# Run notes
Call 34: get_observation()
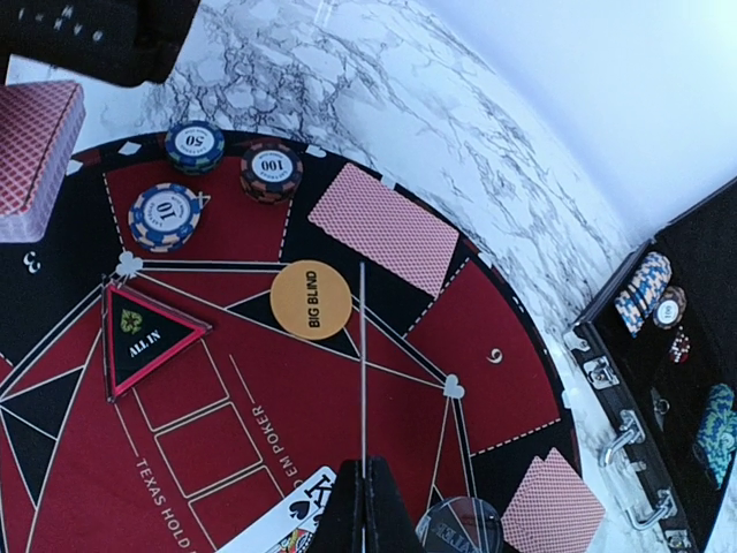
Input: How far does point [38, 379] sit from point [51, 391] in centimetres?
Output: 1.0 cm
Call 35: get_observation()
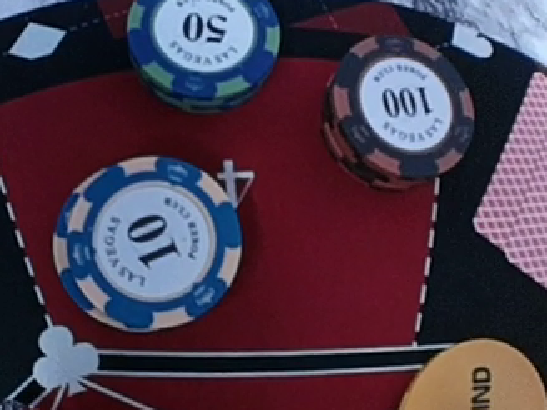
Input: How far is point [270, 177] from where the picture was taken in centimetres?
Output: 15.1 cm
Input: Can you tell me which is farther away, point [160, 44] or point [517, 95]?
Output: point [517, 95]
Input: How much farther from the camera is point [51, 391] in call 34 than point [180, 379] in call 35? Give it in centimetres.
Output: 2.3 cm
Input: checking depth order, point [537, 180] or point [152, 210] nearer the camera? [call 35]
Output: point [152, 210]
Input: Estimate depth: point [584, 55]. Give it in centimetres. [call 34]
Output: 36.9 cm
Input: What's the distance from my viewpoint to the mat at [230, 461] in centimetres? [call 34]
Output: 17.9 cm
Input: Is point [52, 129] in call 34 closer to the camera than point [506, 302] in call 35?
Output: yes
